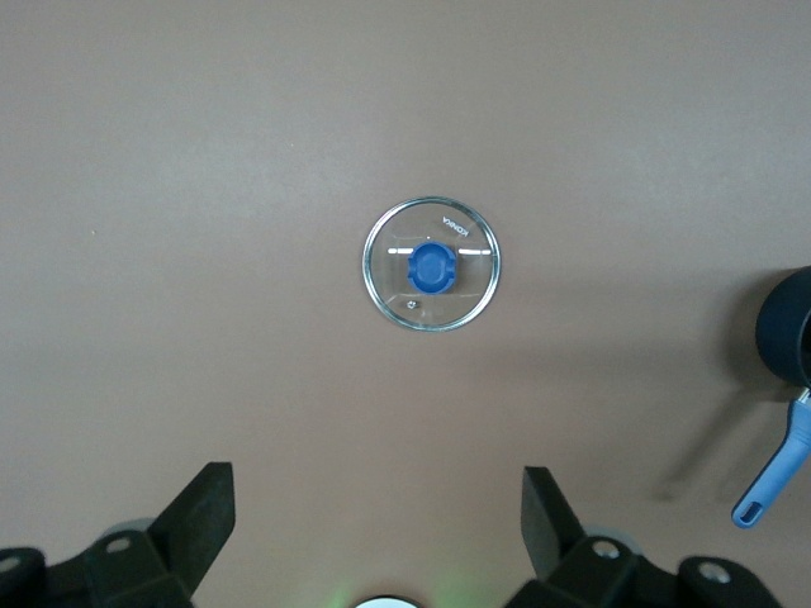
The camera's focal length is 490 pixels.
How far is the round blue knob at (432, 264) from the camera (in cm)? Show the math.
Real span: about 6.0 cm
Opposite edges: (432, 242), (432, 294)
Span in pixels = 294 - 242 = 52 px
Depth = focal length * real span / span in pixels = 490 * 6.0 / 52 = 56.5 cm
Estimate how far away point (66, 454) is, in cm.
69.0
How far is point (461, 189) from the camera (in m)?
0.61
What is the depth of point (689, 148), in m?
0.59
